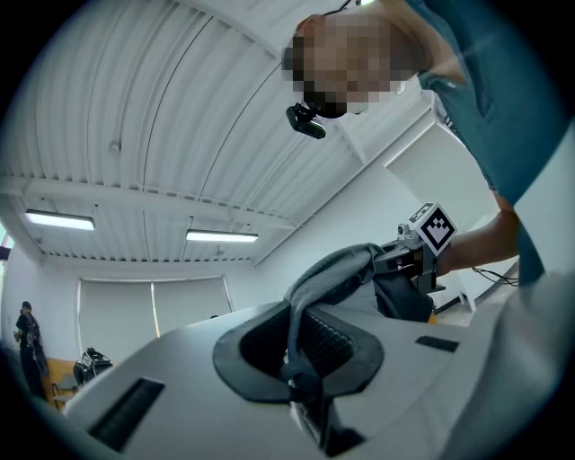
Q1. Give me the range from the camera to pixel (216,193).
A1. Approximately 1.56 metres.

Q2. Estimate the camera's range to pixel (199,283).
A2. Approximately 2.61 metres.

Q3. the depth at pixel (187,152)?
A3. Approximately 1.01 metres.

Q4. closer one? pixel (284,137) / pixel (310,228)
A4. Pixel (284,137).

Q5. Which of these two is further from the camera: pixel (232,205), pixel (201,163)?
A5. Pixel (232,205).

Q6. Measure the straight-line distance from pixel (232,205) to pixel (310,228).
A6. Approximately 1.57 metres.

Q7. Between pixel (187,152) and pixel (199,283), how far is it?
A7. Approximately 2.71 metres.

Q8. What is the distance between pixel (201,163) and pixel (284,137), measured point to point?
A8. Approximately 0.92 metres.

